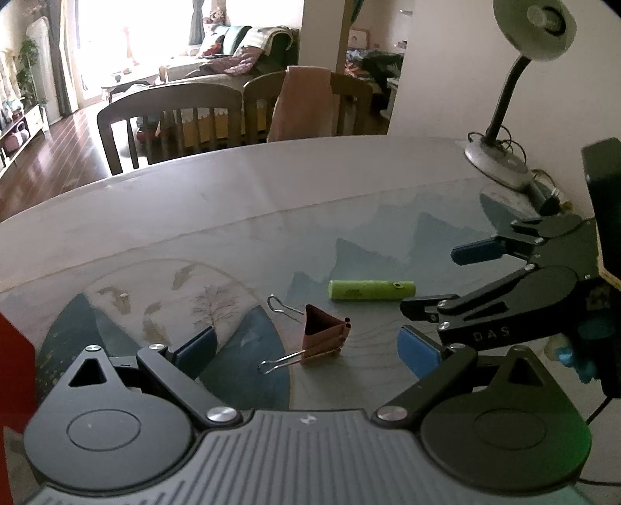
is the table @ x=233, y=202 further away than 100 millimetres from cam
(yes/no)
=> Yes.
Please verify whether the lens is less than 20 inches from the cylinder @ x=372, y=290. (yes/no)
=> Yes.
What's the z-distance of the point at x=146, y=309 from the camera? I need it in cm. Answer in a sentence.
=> The z-distance from the camera to the point at x=146, y=309 is 23.3 centimetres.
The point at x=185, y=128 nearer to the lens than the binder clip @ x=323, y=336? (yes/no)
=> No.
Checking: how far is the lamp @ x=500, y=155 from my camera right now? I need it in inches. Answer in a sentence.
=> The lamp @ x=500, y=155 is at a depth of 19.7 inches.
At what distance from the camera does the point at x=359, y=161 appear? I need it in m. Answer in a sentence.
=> Seen from the camera, the point at x=359, y=161 lies at a depth of 0.440 metres.
